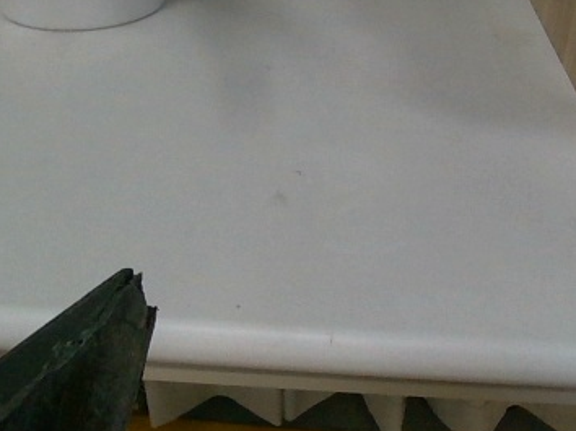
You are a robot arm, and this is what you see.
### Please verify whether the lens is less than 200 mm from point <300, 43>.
No

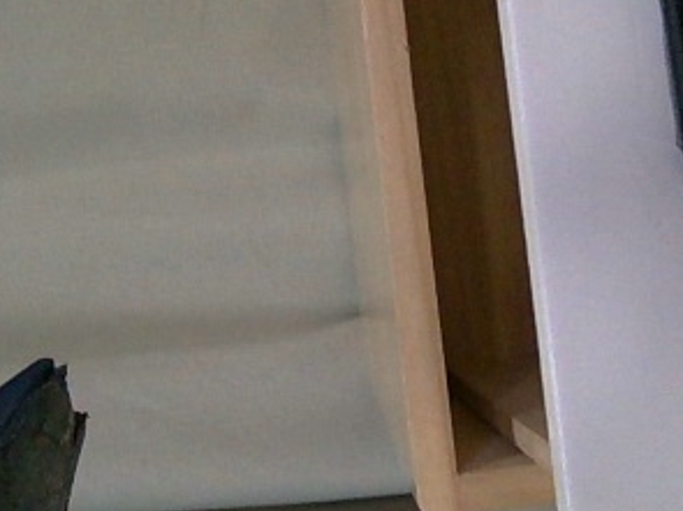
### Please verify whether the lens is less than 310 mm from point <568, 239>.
Yes

